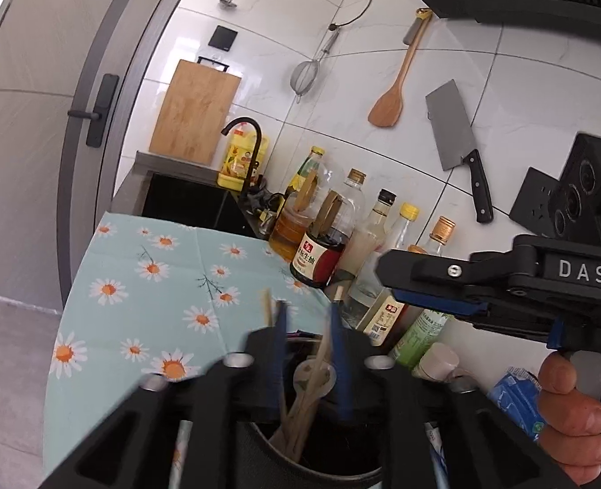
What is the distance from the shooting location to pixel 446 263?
10.5cm

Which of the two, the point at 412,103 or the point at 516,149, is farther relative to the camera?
the point at 412,103

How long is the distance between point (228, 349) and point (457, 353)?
349mm

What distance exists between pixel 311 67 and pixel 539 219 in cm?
87.6

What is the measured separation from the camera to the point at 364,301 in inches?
19.03

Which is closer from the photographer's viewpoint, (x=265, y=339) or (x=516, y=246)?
(x=516, y=246)

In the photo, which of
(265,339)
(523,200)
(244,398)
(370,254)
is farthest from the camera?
(370,254)

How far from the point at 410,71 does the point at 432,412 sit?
2.245 ft

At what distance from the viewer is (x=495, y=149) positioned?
35.0 cm

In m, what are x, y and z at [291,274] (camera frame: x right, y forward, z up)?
(-0.020, 0.595, -0.066)

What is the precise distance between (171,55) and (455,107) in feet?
3.031

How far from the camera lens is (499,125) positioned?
0.341 metres

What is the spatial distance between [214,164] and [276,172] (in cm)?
24.8

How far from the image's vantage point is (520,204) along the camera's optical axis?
306 mm

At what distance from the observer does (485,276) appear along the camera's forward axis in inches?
3.42

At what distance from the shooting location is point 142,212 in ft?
1.884

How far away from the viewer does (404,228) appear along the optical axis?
1.456 ft

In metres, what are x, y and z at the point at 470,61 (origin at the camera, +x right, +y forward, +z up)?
(0.339, 0.382, 0.369)

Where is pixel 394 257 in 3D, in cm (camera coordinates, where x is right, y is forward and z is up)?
(4.5, 12.7, -0.6)

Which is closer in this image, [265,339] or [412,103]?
[265,339]

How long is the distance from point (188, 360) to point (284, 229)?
1.370 ft

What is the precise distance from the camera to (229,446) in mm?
49

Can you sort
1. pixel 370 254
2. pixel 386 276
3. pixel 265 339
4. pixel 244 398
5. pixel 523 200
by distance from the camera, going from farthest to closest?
pixel 370 254 > pixel 523 200 > pixel 386 276 > pixel 265 339 > pixel 244 398
